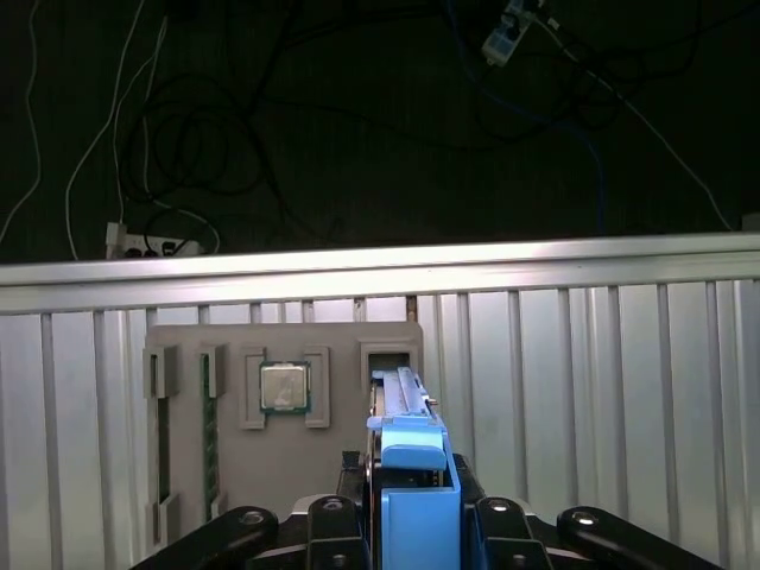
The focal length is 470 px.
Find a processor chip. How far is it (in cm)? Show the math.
Location: (283, 379)
Edges: (284, 362), (284, 411)
Apparent span = 411 - 362 = 49 px
Physical span ≈ 3.5 cm
Distance from the camera = focal length × physical span / apparent span = 470 × 3.5 / 49 = 33.6 cm
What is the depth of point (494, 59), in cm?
120.7
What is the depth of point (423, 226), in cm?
120.5
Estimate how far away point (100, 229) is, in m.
1.188
